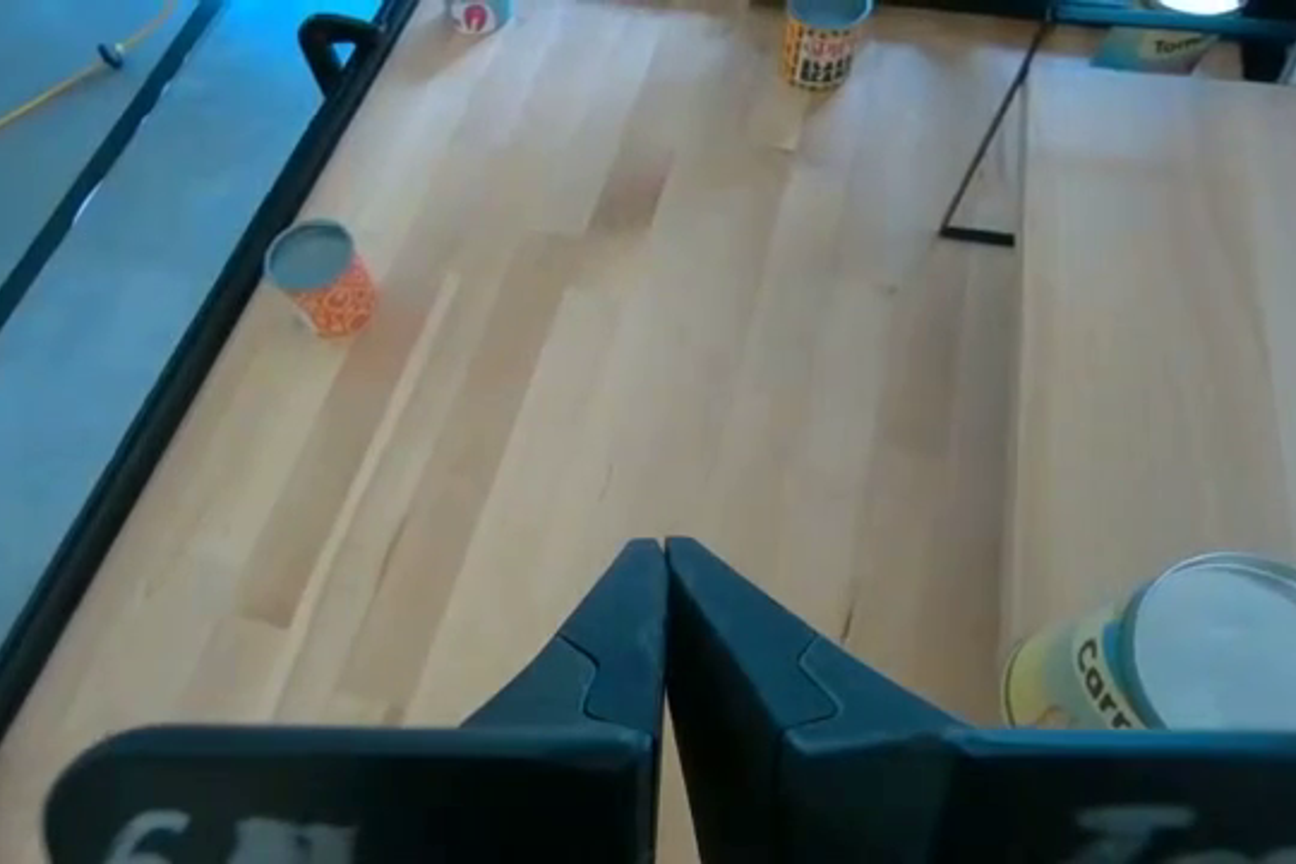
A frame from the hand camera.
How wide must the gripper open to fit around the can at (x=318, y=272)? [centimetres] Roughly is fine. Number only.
6
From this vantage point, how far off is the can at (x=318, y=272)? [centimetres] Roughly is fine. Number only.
55
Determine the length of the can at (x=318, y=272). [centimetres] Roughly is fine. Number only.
9
